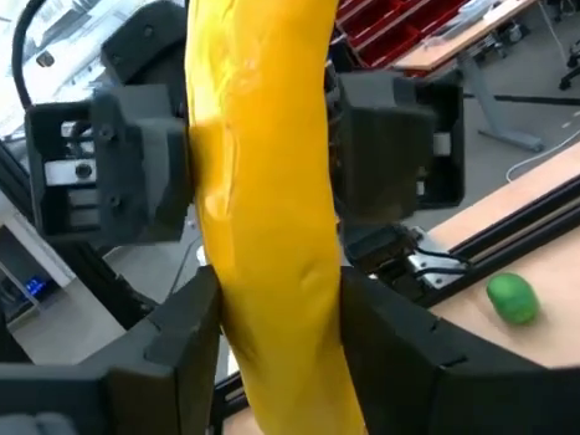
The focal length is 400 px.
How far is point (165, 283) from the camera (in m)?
4.27
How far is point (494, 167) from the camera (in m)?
2.34
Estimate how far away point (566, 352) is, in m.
0.41
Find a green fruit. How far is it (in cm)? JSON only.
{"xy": [512, 293], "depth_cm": 45.3}
